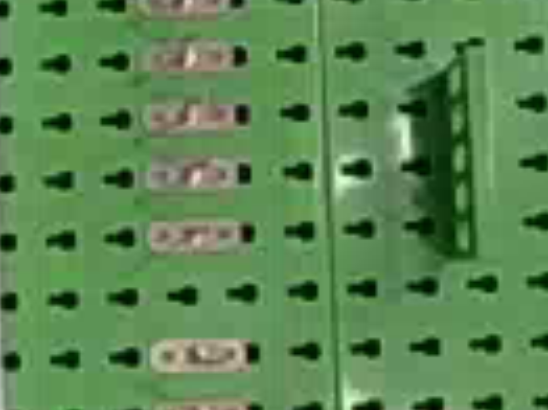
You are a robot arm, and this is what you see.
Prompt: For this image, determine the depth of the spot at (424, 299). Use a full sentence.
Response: The range from the camera to the spot at (424, 299) is 77.6 cm.

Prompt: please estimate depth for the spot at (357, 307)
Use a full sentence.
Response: The spot at (357, 307) sits 76.9 cm from the camera.

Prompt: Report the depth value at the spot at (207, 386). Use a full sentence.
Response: The spot at (207, 386) lies at roughly 74.8 cm from the camera.

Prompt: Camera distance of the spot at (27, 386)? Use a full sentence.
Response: The distance between the lens and the spot at (27, 386) is 73.2 cm.

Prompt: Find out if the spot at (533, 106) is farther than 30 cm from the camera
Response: yes

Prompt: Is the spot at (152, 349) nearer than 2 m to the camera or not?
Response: yes

